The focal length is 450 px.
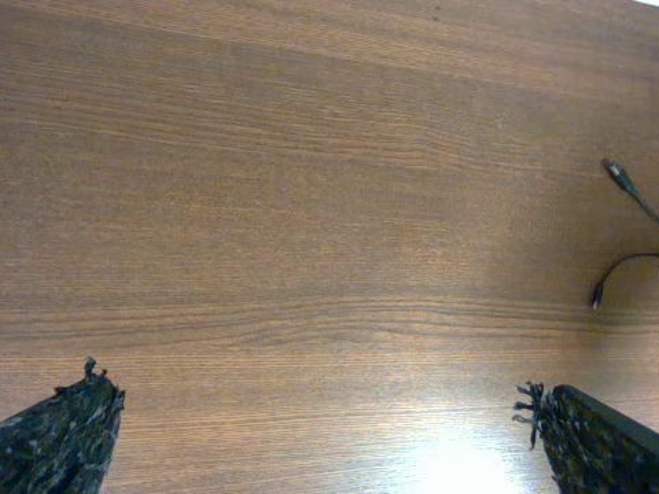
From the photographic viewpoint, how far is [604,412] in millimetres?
80

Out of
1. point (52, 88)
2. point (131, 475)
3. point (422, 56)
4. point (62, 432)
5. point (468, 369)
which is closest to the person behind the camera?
point (62, 432)

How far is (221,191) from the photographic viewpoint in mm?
388

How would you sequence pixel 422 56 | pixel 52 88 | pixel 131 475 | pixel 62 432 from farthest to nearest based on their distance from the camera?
pixel 422 56 > pixel 52 88 > pixel 131 475 > pixel 62 432

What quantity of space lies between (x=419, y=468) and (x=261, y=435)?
0.147m

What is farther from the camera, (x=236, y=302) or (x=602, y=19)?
(x=602, y=19)

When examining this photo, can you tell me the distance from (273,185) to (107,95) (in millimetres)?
156

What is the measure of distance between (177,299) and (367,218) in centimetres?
18.2

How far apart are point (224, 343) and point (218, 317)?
0.072 feet

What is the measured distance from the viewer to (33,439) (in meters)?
0.070

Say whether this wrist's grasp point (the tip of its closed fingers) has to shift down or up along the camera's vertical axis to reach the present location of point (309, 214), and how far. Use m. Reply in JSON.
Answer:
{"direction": "up", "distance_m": 0.063}

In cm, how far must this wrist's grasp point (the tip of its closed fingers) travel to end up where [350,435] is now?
31.9

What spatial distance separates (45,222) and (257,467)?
0.256m

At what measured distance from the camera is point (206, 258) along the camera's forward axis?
0.377 m

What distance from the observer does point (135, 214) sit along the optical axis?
36.7cm

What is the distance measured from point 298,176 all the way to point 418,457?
27.7cm

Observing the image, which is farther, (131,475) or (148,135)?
(148,135)

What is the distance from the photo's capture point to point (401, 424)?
15.71 inches

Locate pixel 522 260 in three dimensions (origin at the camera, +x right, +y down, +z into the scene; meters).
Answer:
(0.200, 0.014, 0.458)

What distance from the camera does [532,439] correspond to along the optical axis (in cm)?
43.0

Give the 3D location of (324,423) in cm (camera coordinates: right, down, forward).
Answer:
(-0.4, 15.1, 38.2)

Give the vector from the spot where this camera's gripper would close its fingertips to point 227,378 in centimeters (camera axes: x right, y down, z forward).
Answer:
(-8.5, 7.4, 27.2)

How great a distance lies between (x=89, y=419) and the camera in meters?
0.085

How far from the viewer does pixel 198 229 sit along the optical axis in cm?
37.9

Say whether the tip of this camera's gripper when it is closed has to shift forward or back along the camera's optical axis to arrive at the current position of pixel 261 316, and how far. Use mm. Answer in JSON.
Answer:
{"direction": "forward", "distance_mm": 286}

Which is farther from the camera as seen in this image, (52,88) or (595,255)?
(595,255)

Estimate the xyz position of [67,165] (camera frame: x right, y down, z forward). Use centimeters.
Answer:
(-20.9, -6.5, 35.9)
